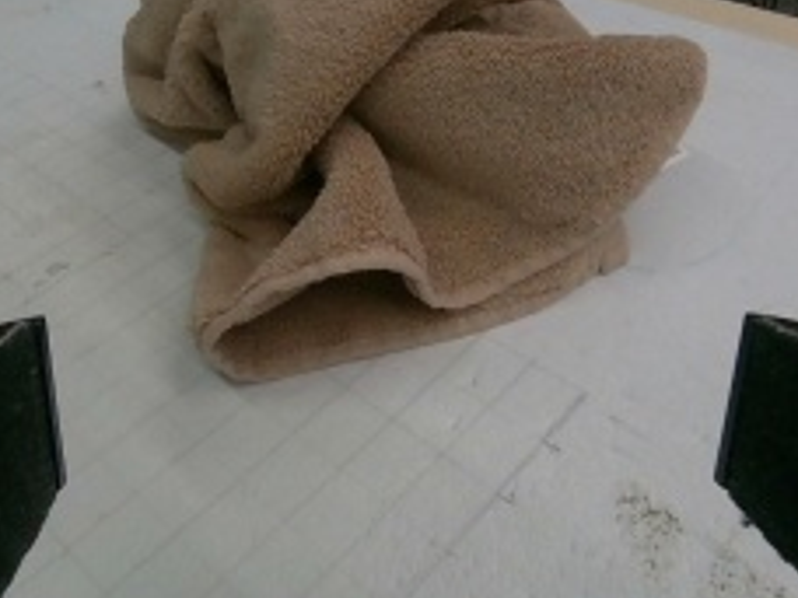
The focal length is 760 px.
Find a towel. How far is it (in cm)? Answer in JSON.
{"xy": [407, 120], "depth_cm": 25.7}
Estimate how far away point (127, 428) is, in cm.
23.9
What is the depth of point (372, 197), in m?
0.237
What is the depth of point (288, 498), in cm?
21.8
